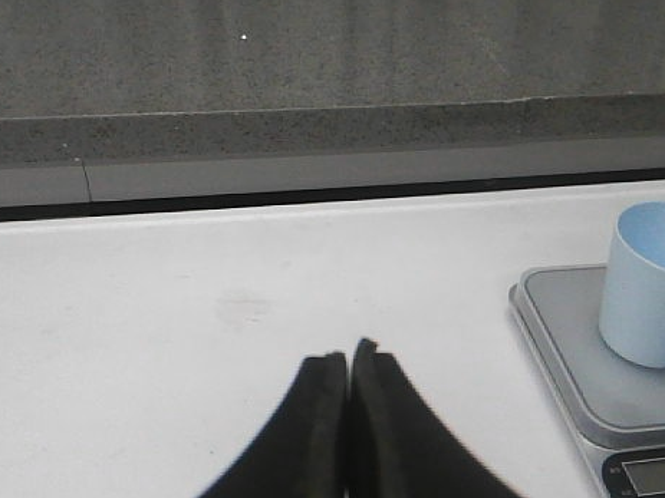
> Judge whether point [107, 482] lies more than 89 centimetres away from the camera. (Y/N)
N.
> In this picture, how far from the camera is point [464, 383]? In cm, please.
Looks like 47.0 centimetres.
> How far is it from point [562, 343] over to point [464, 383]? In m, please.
Around 0.069 metres, point to point.
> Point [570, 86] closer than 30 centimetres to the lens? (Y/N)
N.
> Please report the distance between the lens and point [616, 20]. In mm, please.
Its depth is about 761 millimetres.
